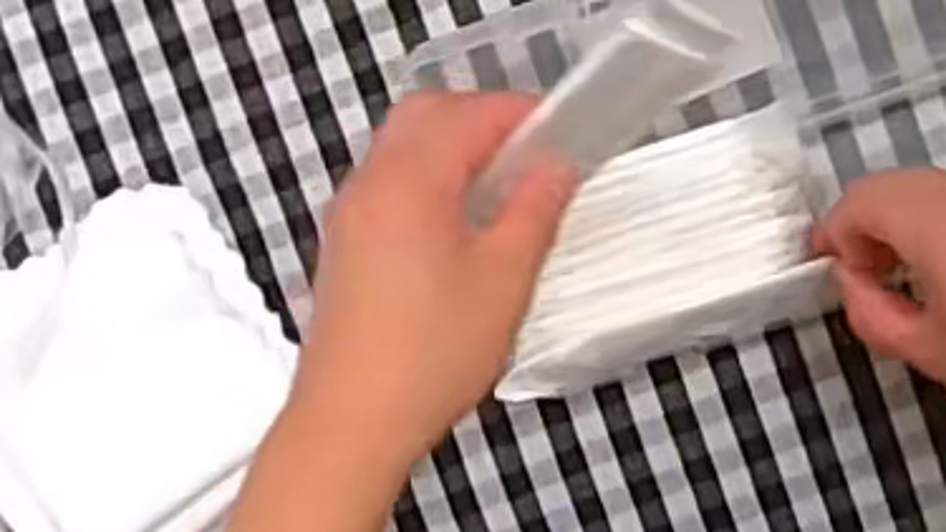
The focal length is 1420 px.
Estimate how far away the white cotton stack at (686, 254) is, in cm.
54.9
